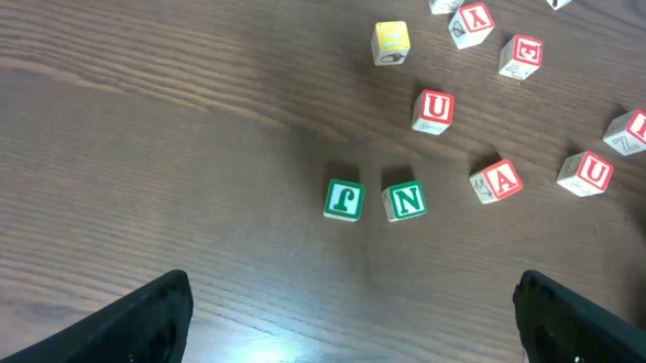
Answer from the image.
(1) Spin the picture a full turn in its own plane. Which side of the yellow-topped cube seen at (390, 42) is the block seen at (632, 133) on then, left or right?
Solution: Right
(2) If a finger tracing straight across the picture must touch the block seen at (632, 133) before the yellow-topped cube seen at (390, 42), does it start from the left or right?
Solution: Right
